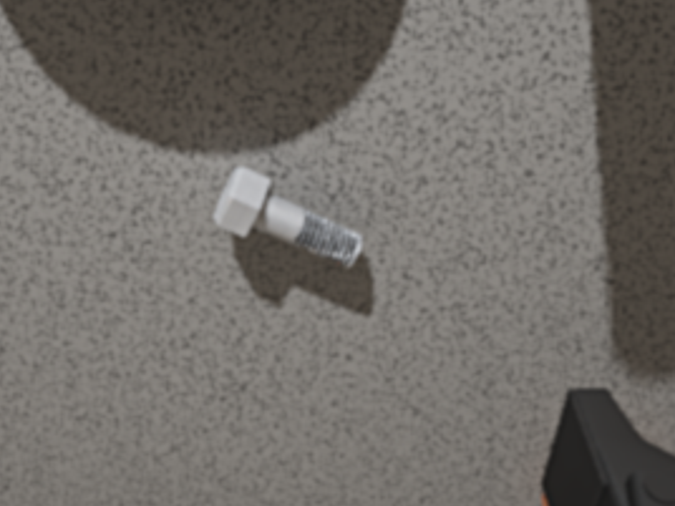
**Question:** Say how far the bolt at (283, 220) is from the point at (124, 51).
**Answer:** It comes to 108 millimetres.

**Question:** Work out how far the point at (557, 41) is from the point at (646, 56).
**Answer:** Straight line: 42 millimetres.

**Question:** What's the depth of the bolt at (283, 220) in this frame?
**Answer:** Close to 359 millimetres.

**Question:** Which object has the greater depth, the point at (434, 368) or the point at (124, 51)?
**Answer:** The farther one is the point at (434, 368).

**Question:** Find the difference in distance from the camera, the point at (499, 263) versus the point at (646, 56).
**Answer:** 66 millimetres more distance.

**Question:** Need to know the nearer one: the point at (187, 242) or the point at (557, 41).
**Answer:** The point at (557, 41) is closest.

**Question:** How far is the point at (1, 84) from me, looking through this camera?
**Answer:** It's 342 millimetres away.

